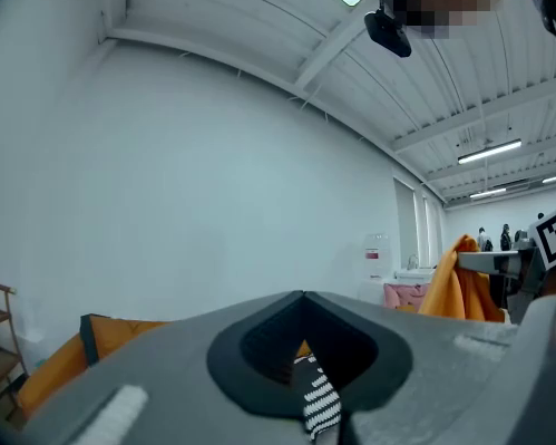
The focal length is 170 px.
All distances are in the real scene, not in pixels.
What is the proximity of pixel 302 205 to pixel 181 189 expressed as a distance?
930mm

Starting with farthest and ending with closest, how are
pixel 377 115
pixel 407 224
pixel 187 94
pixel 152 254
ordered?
pixel 407 224, pixel 377 115, pixel 187 94, pixel 152 254

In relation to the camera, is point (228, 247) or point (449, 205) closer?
point (228, 247)

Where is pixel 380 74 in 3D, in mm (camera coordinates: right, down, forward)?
(960, -1437, 1084)

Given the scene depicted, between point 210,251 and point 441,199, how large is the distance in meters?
5.81

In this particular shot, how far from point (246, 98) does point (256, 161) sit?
0.62m

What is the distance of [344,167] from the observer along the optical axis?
173.0 cm

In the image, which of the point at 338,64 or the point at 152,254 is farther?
the point at 338,64

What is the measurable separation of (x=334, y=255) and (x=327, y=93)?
5.608 ft

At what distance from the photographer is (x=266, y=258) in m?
1.23

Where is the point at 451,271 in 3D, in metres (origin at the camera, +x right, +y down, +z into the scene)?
(0.262, 0.083, 0.176)

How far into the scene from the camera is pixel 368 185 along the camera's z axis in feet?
6.24

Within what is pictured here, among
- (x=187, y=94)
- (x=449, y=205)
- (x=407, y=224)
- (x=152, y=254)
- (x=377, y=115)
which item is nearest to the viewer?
(x=152, y=254)

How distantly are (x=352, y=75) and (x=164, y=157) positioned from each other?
1.79 m

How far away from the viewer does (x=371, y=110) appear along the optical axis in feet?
5.18

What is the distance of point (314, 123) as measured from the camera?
5.226 feet

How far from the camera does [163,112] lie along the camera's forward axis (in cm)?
95.1

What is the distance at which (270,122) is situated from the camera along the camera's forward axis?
134.9 centimetres

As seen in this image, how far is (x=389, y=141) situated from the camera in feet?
6.67

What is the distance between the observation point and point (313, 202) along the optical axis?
1478 millimetres

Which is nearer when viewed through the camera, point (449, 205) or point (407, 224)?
point (407, 224)

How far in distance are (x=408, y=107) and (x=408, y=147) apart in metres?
0.65

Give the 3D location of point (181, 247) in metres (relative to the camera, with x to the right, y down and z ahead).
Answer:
(-0.594, 0.156, 0.979)
